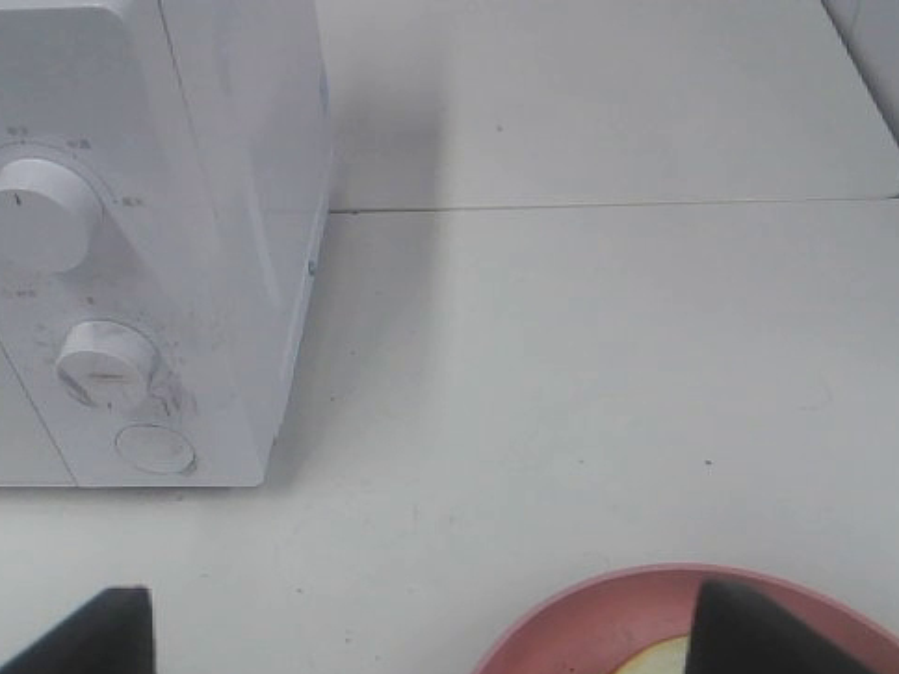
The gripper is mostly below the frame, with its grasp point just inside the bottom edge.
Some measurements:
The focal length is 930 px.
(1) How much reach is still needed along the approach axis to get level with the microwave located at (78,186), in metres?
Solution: Approximately 0.226 metres.
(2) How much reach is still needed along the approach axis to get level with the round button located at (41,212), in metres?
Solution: Approximately 0.217 metres.
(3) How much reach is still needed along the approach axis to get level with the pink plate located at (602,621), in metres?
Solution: Approximately 0.225 metres.
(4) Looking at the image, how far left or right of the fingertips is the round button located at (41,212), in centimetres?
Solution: Left by 12.2 centimetres.
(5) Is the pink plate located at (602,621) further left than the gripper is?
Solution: Nope.
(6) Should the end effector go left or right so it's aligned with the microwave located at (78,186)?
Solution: Left.
